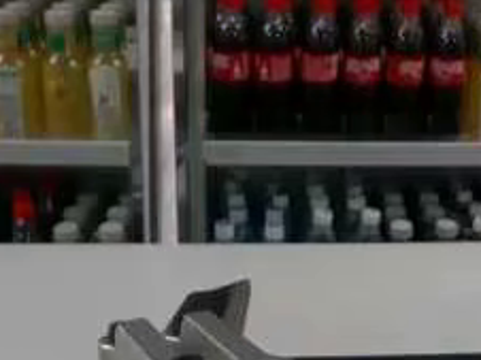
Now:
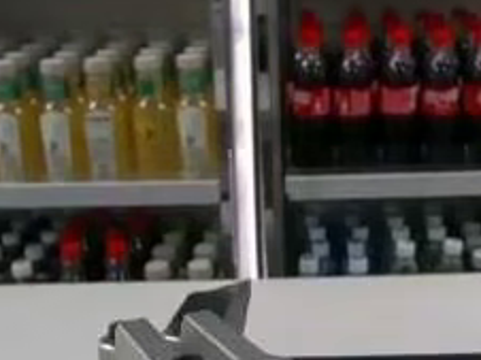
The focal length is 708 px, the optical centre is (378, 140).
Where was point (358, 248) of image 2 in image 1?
[277, 215]
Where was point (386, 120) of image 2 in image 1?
[306, 87]
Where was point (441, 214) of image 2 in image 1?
[362, 184]
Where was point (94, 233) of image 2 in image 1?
[1, 193]
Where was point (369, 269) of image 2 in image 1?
[285, 236]
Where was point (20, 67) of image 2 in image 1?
out of view
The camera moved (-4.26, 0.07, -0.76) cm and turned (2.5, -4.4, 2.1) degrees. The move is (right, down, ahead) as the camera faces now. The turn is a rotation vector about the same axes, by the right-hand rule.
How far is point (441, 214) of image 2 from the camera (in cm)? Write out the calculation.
Same point in image 1: (362, 184)
Lens distortion: small
With the camera's turn undone = (362, 184) rotated by (-2.5, 4.4, -2.1) degrees = (419, 215)
Disparity in x = 419 - 441 = -22 px
Pixels from centre = 419 - 378 = 41 px
Depth = (focal length * move right - pixels from centre * move ahead) / disparity = (708 * (-4.26) - 41 * (-0.76)) / (-22) = (-3016.08 - (-31.16)) / (-22) = -2984.92 / (-22) = 135.7 cm
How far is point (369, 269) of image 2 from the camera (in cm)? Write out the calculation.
Same point in image 1: (285, 236)
Lens distortion: small
With the camera's turn undone = (285, 236) rotated by (-2.5, 4.4, -2.1) degrees = (344, 269)
Disparity in x = 344 - 369 = -25 px
Pixels from centre = 344 - 378 = -34 px
Depth = (focal length * move right - pixels from centre * move ahead) / disparity = (708 * (-4.26) - (-34) * (-0.76)) / (-25) = (-3016.08 - 25.84) / (-25) = -3041.92 / (-25) = 121.7 cm
